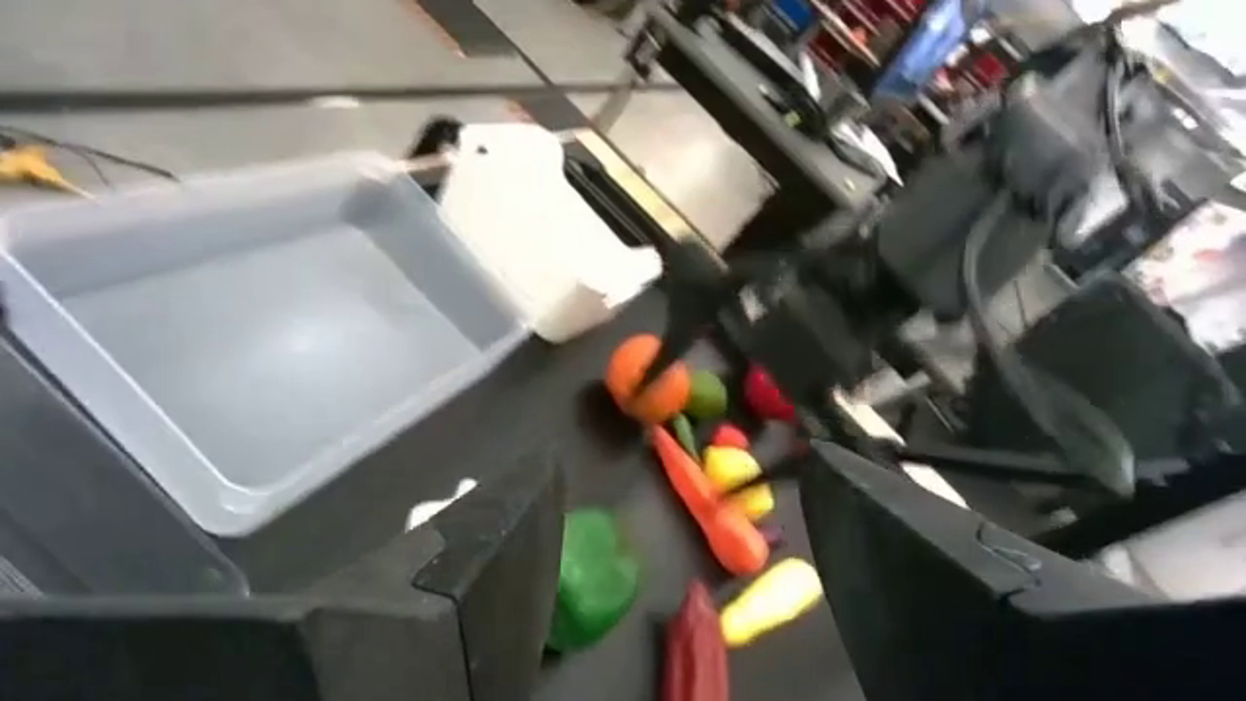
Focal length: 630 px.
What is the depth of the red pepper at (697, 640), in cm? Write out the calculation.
Real size ≈ 3.8 cm
Opposite edges: (666, 640), (723, 640)
Size in pixels = 723 - 666 = 57 px
Distance = focal length * real size / size in pixels = 630 * 3.8 / 57 = 42.0 cm
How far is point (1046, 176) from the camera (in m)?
0.252
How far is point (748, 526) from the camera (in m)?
0.525
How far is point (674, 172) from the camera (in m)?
3.328
